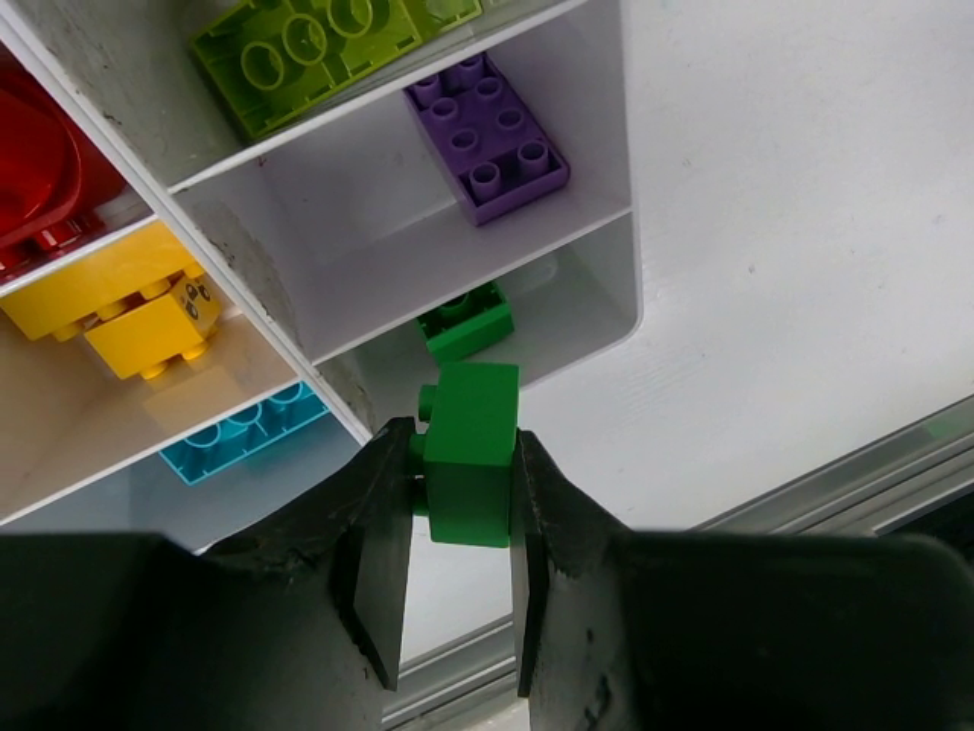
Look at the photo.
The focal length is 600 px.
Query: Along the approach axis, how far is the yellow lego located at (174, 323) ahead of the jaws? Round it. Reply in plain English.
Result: About 5 cm along the axis.
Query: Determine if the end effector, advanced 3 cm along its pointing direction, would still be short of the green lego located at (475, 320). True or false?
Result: True
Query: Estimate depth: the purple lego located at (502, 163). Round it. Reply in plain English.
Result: Roughly 18 cm.
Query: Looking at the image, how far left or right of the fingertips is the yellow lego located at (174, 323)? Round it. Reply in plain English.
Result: My estimate is 10 cm to the left.
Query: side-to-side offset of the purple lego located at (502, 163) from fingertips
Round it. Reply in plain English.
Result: From here, 1 cm to the right.
